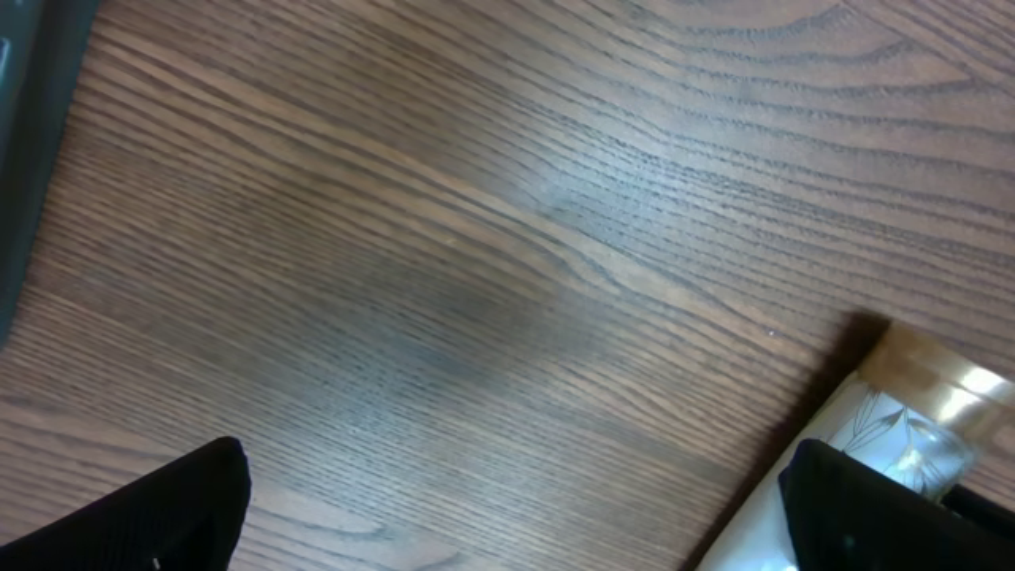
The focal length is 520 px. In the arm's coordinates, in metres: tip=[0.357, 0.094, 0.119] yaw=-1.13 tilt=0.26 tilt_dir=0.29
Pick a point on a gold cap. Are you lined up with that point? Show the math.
Gold cap: pixel (936, 381)
Going straight down, the gripper lands at: (495, 306)
Error right in the image ≈ 0.168 m
Error up in the image ≈ -0.021 m
Image right, in the arm's axes = (cos(yaw), sin(yaw)) = (cos(-1.13), sin(-1.13)) = (0.427, -0.904)
Image up, in the arm's axes = (-sin(yaw), cos(yaw)) = (0.904, 0.427)
Move = error right × image right + error up × image up = 0.168 × (0.427, -0.904) + (-0.021) × (0.904, 0.427) = (0.053, -0.161) m
Target = tip + move = (0.357, 0.094) + (0.053, -0.161) = (0.410, -0.067) m
Distance to move = √(0.053² + (-0.161)²) = 0.169 m
Lined up (within 0.02 m)? 0.169 ≥ 0.02, so no
